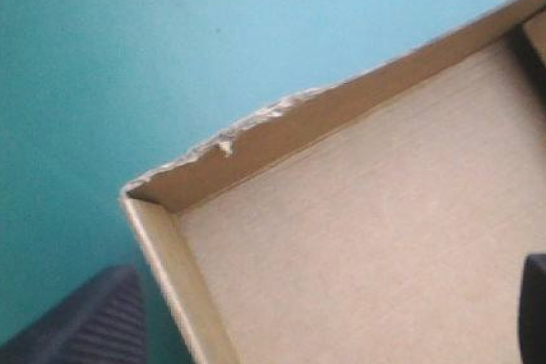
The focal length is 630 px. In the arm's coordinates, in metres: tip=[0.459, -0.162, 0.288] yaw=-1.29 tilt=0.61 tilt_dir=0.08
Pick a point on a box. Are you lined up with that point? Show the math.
Box: at (337, 245)
Spot straight below the gripper: (278, 294)
Gap right in the picture: about 0.028 m
Gap up in the picture: about 0.022 m
Picture right, in the arm's axes = (cos(yaw), sin(yaw)) = (cos(-1.29), sin(-1.29)) = (0.277, -0.961)
Picture up, in the arm's axes = (-sin(yaw), cos(yaw)) = (0.961, 0.277)
Move = gap right * picture right + gap up * picture up = 0.028 * (0.277, -0.961) + 0.022 * (0.961, 0.277) = (0.029, -0.021) m
Goal = tip + move = (0.459, -0.162) + (0.029, -0.021) = (0.488, -0.183) m
Length of the move = sqrt(0.029^2 + (-0.021)^2) = 0.036 m
Lined up (within 0.02 m)? 0.036 >= 0.02, so no
